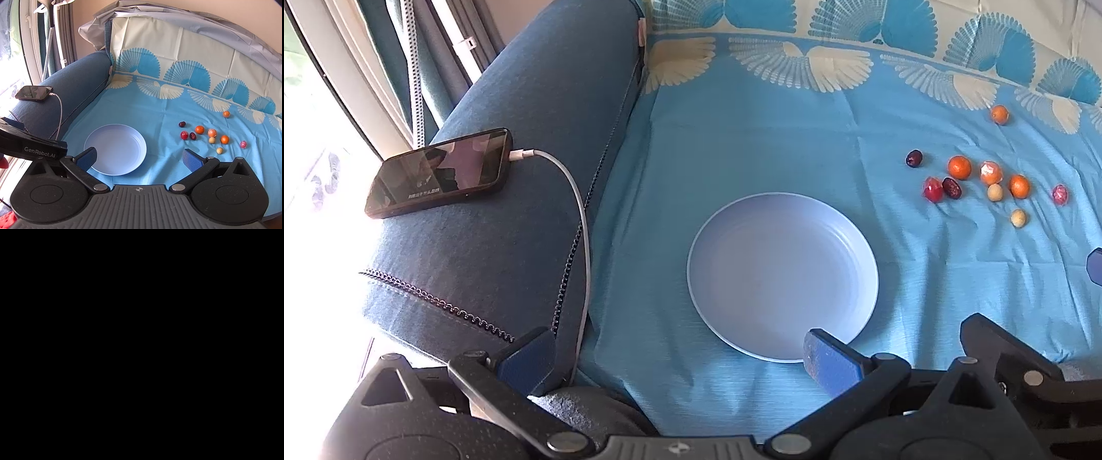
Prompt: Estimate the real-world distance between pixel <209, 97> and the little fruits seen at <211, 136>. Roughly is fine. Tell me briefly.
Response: About 12 inches, straight-line.

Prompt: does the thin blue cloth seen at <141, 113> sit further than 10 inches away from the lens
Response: Yep

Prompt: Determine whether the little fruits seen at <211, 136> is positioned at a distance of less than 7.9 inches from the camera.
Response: Nope

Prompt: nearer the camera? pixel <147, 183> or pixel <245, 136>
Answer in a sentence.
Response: Pixel <147, 183> is closest.

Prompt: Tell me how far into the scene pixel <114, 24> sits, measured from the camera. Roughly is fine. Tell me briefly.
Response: 25 inches or so.

